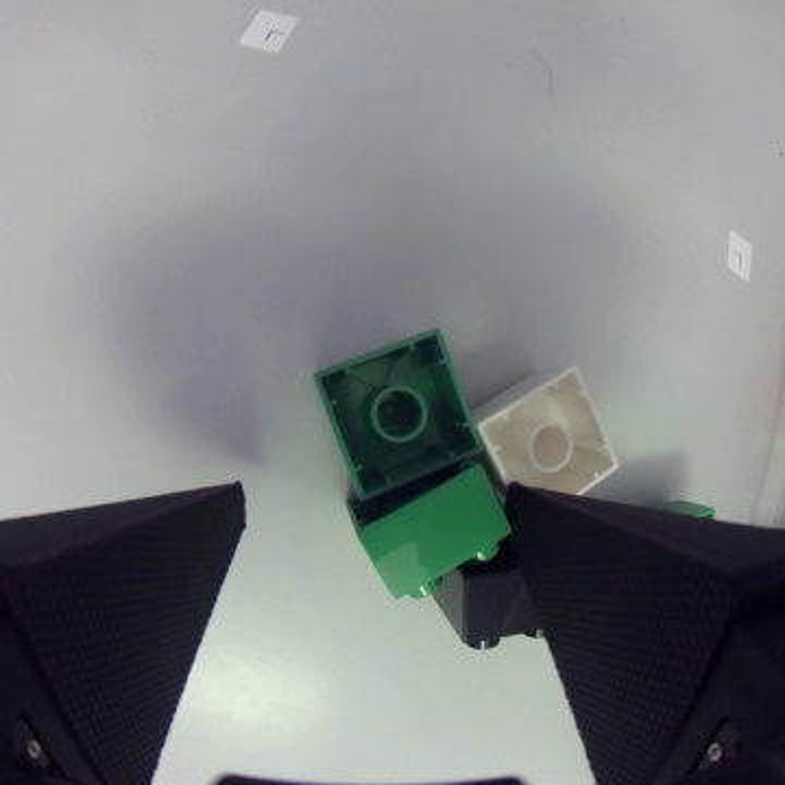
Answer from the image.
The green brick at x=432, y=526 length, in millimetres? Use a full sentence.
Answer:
The object referred to as the green brick at x=432, y=526 is roughly 32 millimetres long.
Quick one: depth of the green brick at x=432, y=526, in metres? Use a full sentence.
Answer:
In this image, the depth of the green brick at x=432, y=526 is roughly 0.105 metres.
